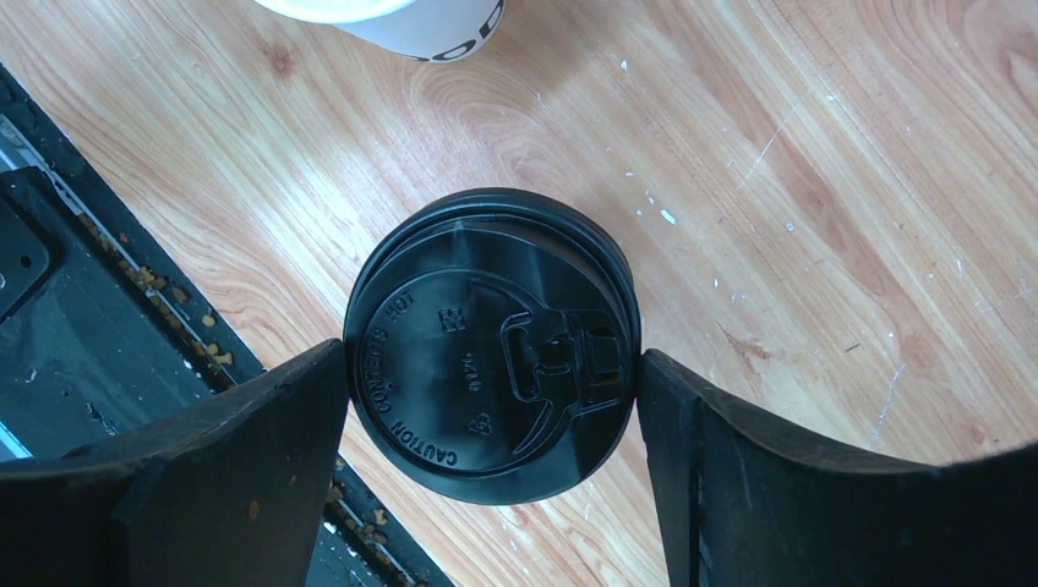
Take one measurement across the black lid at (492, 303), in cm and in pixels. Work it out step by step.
Actual span ≈ 8.4 cm
Edges: (492, 190), (492, 503)
Span in pixels = 503 - 190 = 313 px
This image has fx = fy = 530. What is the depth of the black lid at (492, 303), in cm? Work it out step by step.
Distance = focal length × actual span / span in pixels = 530 × 8.4 / 313 = 14.2 cm
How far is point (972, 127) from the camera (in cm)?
22.0
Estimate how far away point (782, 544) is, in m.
0.067
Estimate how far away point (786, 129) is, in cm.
22.9
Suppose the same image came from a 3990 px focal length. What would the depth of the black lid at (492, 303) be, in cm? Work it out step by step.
Distance = focal length × actual span / span in pixels = 3990 × 8.4 / 313 = 107.1 cm
